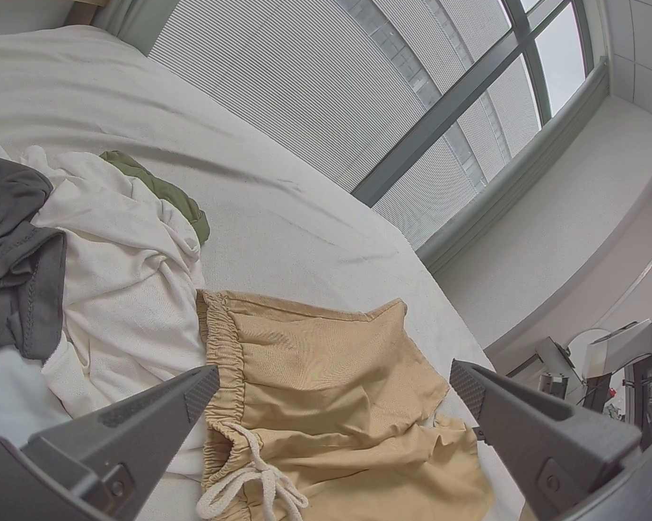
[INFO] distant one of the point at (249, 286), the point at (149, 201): the point at (249, 286)
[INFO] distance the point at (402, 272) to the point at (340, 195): 17.3 inches
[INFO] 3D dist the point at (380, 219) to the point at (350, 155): 16.4 inches
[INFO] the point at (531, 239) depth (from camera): 63.7 inches
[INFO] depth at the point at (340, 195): 41.9 inches
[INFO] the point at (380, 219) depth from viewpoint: 55.3 inches
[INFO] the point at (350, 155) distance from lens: 52.9 inches
